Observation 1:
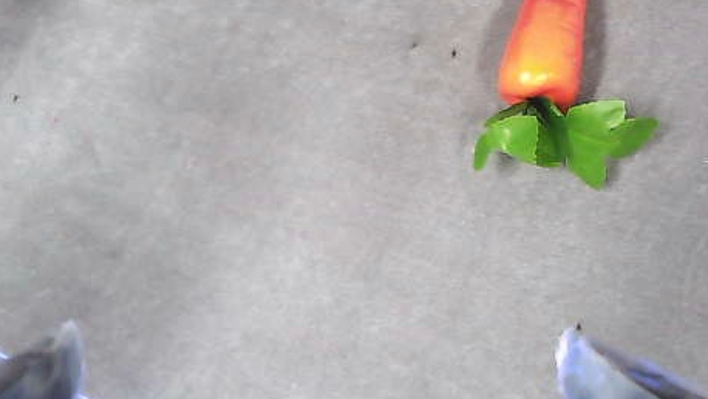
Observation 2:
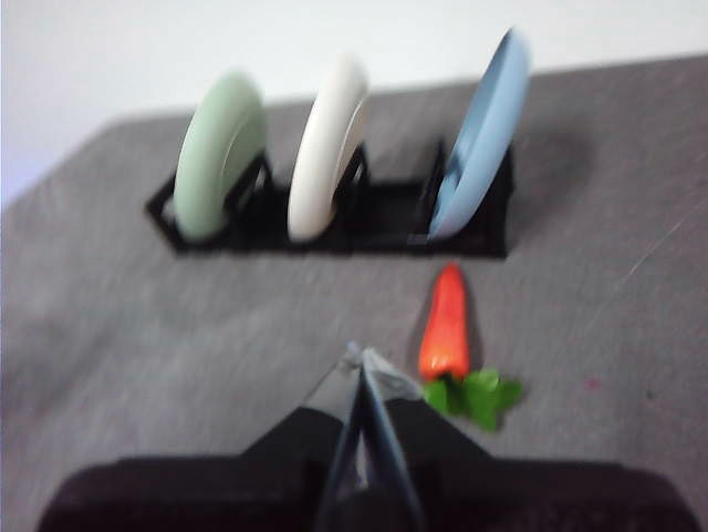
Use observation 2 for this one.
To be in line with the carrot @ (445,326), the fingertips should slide 6.7 cm to the right.
